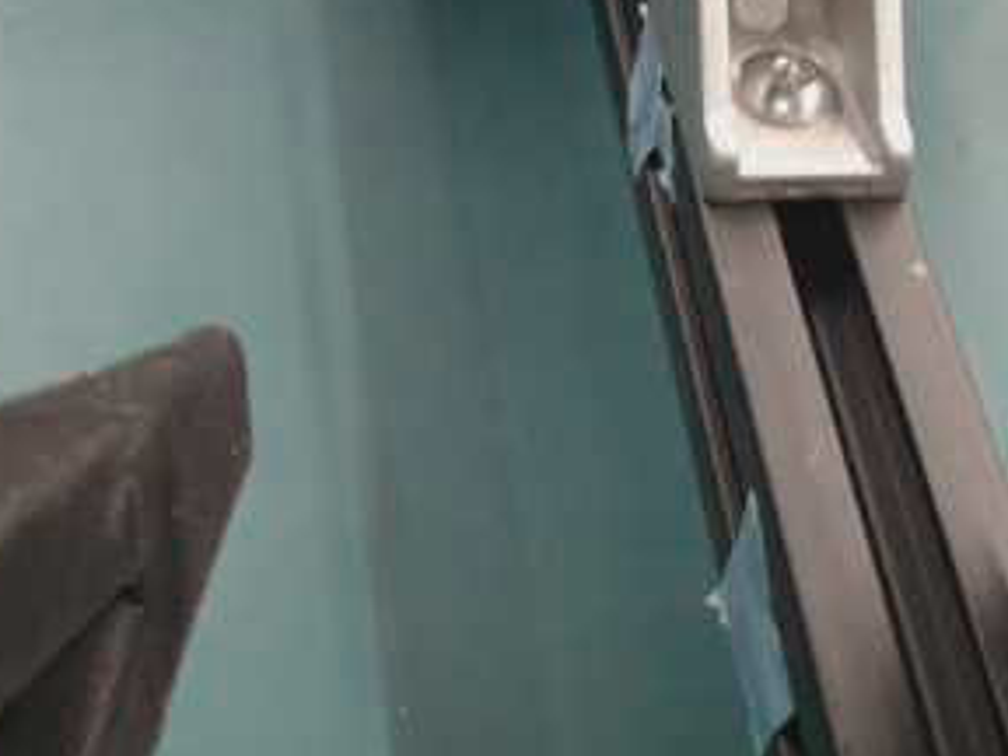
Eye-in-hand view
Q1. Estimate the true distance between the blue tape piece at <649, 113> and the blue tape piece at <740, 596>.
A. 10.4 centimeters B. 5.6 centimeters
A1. B. 5.6 centimeters

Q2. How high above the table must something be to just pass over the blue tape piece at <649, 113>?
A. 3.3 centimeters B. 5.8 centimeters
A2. A. 3.3 centimeters

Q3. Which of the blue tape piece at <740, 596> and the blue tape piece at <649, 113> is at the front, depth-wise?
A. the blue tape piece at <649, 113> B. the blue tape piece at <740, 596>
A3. B. the blue tape piece at <740, 596>

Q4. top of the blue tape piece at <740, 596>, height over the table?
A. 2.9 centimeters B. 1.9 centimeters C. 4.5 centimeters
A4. A. 2.9 centimeters

